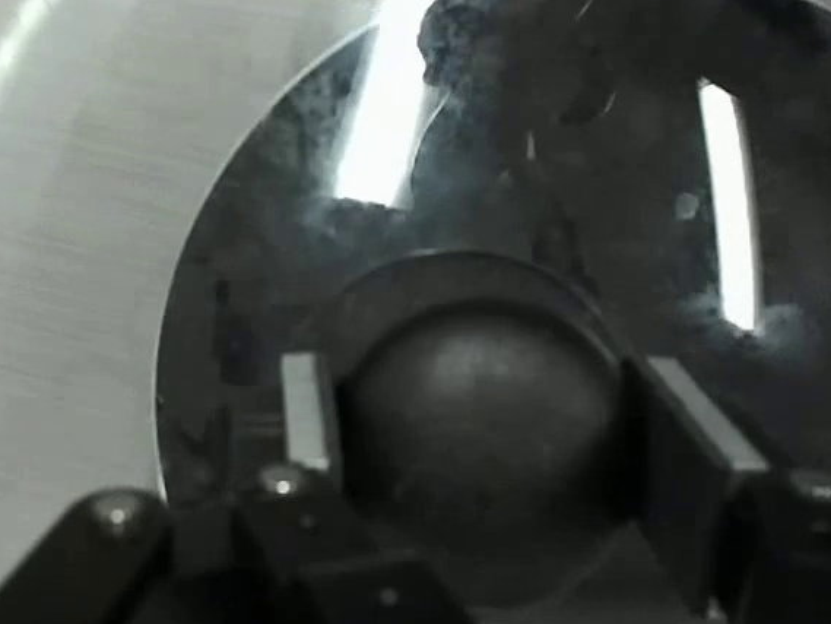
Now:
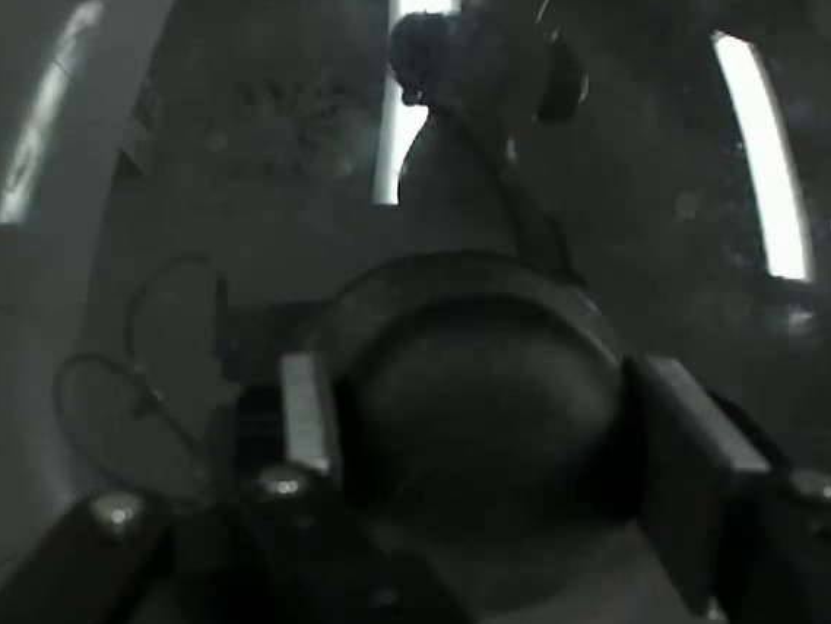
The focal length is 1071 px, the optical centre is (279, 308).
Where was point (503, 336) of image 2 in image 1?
moved
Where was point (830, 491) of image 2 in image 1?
on the gripper
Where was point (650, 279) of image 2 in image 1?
moved
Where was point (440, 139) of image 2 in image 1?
moved
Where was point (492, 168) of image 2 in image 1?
moved
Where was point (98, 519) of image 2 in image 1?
on the gripper
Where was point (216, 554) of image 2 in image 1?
on the gripper
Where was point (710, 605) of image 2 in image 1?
on the gripper
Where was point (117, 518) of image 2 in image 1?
on the gripper
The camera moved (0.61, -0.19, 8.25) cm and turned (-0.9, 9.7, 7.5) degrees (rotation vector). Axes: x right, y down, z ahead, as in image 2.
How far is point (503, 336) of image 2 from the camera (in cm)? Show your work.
Match in image 1: it moved, so can't triangulate
Depth by eye ≈ 15.4 cm
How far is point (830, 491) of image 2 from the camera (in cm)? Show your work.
Match in image 1: it moves with the camera, so can't triangulate
Depth by eye ≈ 12.5 cm
